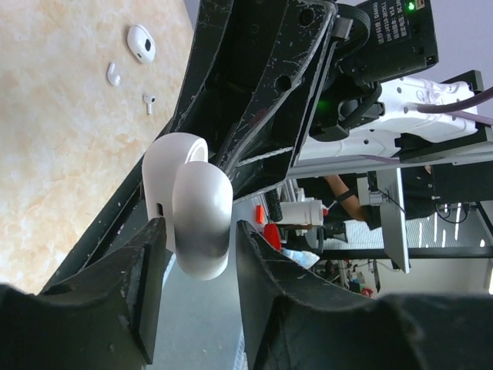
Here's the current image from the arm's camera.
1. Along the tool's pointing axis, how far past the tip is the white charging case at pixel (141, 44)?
38.5 cm.
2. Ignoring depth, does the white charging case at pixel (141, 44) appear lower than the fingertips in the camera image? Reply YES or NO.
NO.
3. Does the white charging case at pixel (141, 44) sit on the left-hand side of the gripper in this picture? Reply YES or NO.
YES.
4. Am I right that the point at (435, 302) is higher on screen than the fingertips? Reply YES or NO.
NO.
